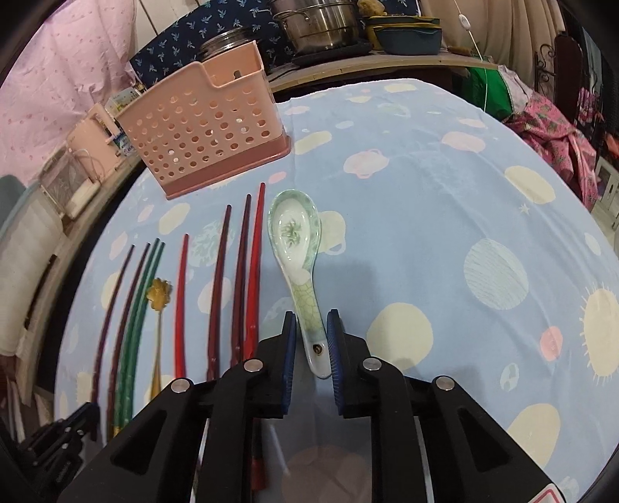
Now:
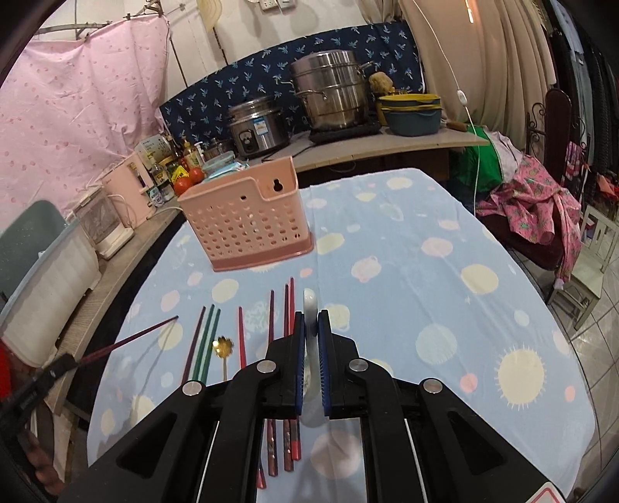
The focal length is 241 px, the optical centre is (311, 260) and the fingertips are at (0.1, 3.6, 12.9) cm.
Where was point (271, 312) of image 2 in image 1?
[223, 235]
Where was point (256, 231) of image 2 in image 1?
[210, 133]
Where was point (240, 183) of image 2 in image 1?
[183, 73]
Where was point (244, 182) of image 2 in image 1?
[188, 70]
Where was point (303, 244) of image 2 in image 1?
[275, 145]
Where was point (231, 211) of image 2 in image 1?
[175, 111]
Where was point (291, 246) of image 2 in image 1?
[259, 149]
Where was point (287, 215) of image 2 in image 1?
[249, 105]
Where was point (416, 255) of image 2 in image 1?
[437, 149]
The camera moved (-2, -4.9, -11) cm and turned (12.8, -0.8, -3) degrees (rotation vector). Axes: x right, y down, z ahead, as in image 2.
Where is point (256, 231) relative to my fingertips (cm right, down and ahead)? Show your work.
Match in image 1: (210, 133)
Lens distortion: too large to triangulate
Depth by eye ≈ 36.1 cm
Right of the camera ≈ -8.4 cm
Down from the camera ≈ -4.4 cm
Offset = (right, down, depth) − fingertips = (-8.4, -4.4, 36.1) − (0.1, 3.6, 12.9) = (-8.5, -8.0, 23.2) cm
Between the fingers? no
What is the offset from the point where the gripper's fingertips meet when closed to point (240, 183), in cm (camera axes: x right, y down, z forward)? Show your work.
Match in image 1: (183, 73)
Lens distortion: too large to triangulate
Depth by eye ≈ 30.8 cm
Right of the camera ≈ -9.7 cm
Down from the camera ≈ -10.5 cm
Offset = (right, down, depth) − fingertips = (-9.7, -10.5, 30.8) − (0.1, 3.6, 12.9) = (-9.8, -14.1, 17.9) cm
Between the fingers? no
